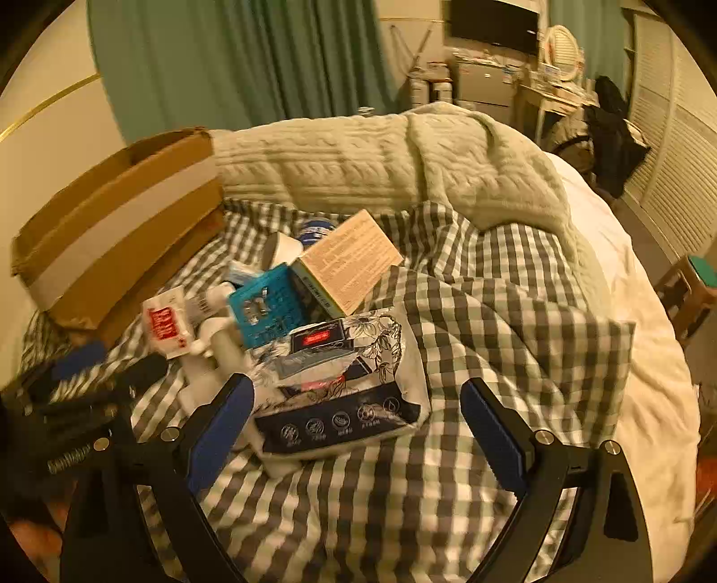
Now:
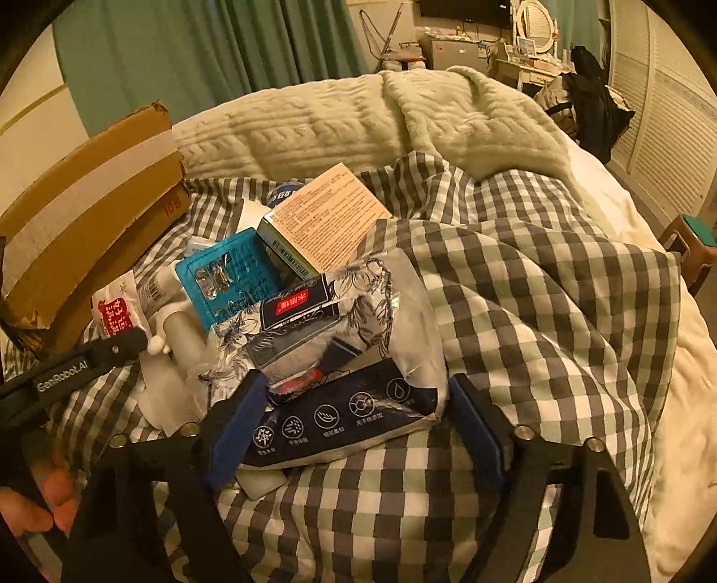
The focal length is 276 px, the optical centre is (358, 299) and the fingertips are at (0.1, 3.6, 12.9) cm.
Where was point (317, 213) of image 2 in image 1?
[341, 256]
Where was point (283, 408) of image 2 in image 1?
[307, 412]
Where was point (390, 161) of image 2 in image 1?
[407, 207]
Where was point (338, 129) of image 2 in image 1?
[364, 172]
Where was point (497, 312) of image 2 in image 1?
[472, 357]
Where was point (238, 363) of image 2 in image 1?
[266, 373]
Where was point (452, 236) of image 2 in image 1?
[447, 295]
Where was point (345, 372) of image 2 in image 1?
[357, 389]
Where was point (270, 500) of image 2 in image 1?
[288, 481]
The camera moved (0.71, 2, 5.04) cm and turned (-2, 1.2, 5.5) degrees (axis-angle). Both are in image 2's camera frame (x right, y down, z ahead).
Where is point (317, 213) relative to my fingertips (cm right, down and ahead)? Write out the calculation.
Same point in image 1: (341, 256)
Lens distortion: too large to triangulate
Depth by eye ≈ 19.6 cm
Right of the camera ≈ -3.1 cm
Down from the camera ≈ -6.4 cm
Offset = (right, down, depth) - fingertips = (-3.1, -6.4, 19.6) - (0.1, 3.6, 12.9) = (-3.2, -10.0, 6.7) cm
Between the fingers? no
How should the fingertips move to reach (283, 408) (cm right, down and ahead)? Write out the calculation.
Same point in image 1: (307, 412)
Lens distortion: too large to triangulate
Depth by eye ≈ 11.2 cm
Right of the camera ≈ -3.3 cm
Down from the camera ≈ 4.8 cm
Offset = (right, down, depth) - fingertips = (-3.3, 4.8, 11.2) - (0.1, 3.6, 12.9) = (-3.4, 1.2, -1.7) cm
Between the fingers? maybe
